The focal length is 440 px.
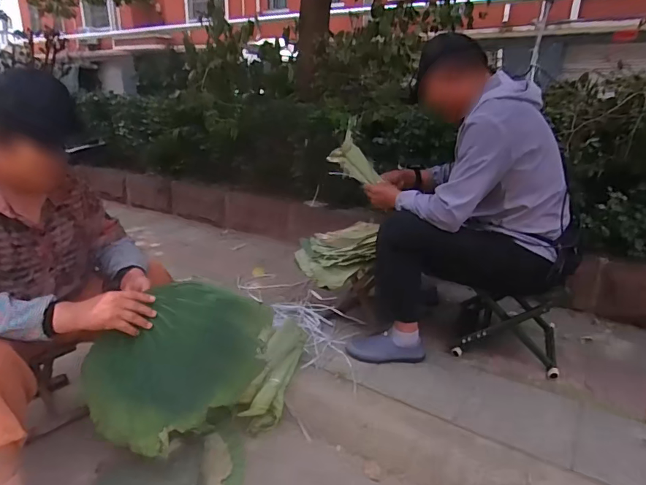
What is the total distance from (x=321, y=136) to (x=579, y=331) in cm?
148.4

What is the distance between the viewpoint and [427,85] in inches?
75.17

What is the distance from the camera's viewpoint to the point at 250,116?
2331 millimetres

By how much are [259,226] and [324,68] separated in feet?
3.42

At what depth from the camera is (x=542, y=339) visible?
5.346ft

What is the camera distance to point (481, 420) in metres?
1.22

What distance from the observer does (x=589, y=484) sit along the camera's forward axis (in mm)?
1009

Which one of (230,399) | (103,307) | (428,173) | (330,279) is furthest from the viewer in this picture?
(428,173)

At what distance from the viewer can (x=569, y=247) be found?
1304 mm

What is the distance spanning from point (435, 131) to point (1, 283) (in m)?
1.67

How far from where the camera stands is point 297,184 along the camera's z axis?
248.4 centimetres

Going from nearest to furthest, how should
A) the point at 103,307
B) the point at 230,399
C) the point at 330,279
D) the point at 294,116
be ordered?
1. the point at 103,307
2. the point at 230,399
3. the point at 330,279
4. the point at 294,116

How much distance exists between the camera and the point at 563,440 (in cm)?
114.0

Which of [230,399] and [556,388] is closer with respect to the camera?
[230,399]

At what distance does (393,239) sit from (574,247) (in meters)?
0.86

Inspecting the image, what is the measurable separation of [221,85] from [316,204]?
85.6 centimetres

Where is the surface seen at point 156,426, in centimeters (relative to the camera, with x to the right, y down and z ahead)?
(-40.2, 44.4, 105.9)

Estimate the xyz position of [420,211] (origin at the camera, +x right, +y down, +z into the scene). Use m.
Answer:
(0.304, -0.097, 1.370)

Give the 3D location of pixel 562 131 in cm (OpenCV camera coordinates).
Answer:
(99.6, -46.4, 183.1)

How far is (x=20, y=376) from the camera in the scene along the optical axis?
0.94 meters

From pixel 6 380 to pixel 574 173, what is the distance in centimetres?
186.7

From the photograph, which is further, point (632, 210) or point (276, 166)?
point (276, 166)
